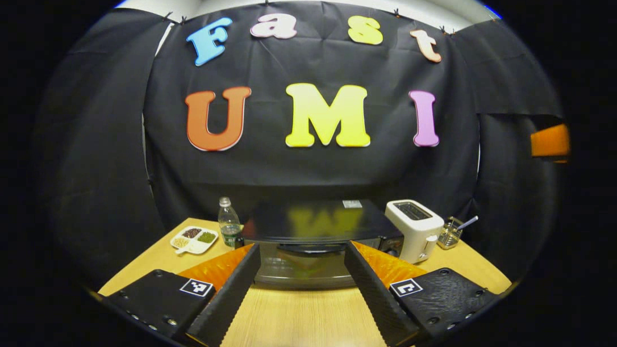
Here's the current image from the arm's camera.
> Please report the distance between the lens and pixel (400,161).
70.0 centimeters
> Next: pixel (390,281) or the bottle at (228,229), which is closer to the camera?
pixel (390,281)
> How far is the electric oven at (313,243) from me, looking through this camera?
29.6 centimeters
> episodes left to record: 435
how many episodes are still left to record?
435 episodes
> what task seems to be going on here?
not clear, maybe about to use the oven
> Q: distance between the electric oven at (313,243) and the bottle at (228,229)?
28.1 centimeters
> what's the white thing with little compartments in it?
it's a small divided dish with different bits in each section.
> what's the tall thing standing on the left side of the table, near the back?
a clear plastic bottle
